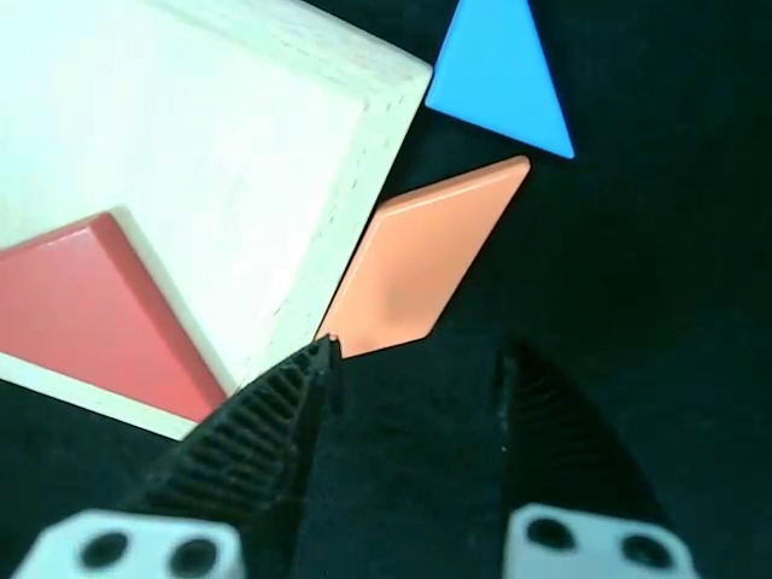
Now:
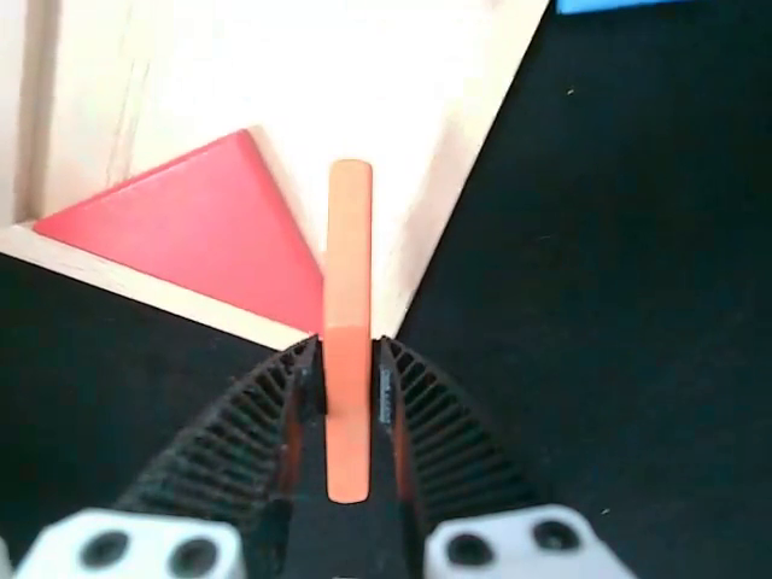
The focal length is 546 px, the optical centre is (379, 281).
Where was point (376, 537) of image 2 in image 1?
out of view
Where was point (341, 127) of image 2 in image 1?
[214, 215]
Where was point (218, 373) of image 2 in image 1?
[101, 449]
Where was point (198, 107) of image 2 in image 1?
[56, 187]
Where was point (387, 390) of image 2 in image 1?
hidden
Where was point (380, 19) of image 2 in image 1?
[249, 108]
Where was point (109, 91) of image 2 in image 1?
out of view
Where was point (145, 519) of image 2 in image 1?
on the gripper
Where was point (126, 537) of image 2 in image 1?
on the gripper
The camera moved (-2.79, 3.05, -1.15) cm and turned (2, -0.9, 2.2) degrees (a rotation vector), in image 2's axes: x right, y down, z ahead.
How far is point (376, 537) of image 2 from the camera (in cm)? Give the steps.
In image 1: out of view, so can't triangulate
Estimated depth ≈ 21.3 cm
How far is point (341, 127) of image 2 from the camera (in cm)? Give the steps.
In image 1: (214, 215)
Lens distortion: small
Without the rotation = (214, 215) rotated by (-2, 0.9, -2.2) degrees = (222, 241)
Disparity in x = 222 − 341 = -119 px
Pixels from centre = 222 − 379 = -157 px
Depth = (focal length × move right − pixels from centre × move ahead) / disparity = (546 × (-2.79) − (-157) × (-1.15)) / (-119) = (-1523.34 − 180.55) / (-119) = -1703.89 / (-119) = 14.3 cm
